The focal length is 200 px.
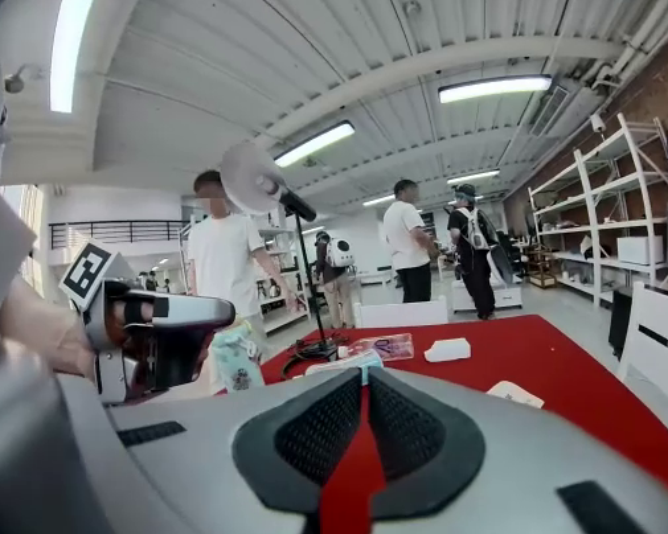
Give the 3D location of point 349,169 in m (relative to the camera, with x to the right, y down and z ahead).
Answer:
(0.286, -1.986, 3.835)

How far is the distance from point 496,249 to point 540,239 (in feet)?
9.165

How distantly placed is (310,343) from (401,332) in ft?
0.988

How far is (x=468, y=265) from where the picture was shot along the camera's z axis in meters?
1.860

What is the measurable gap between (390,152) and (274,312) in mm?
3887

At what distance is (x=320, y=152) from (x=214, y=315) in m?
3.503

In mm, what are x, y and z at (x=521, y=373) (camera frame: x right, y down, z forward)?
(339, 200, 242)

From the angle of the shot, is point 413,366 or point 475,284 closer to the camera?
point 413,366

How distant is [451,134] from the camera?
2634 millimetres

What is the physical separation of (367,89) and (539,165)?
4.354 meters

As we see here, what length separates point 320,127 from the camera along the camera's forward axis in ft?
7.982

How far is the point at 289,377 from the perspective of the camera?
45.6 centimetres

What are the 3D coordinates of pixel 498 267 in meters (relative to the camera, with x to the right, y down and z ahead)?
(1.663, 0.001, 1.627)

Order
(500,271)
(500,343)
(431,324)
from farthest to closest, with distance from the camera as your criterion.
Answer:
(500,271) → (431,324) → (500,343)

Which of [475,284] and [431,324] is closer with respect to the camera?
[431,324]

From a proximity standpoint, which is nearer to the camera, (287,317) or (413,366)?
(413,366)

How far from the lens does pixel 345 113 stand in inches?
85.39

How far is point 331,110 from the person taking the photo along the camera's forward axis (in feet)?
6.170

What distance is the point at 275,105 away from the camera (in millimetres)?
1890

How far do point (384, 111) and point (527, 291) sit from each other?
3708 mm

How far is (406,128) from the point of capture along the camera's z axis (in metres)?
2.549

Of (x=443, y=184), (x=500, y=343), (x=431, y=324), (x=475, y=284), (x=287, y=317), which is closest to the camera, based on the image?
(x=500, y=343)

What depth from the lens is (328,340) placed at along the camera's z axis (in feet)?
2.010
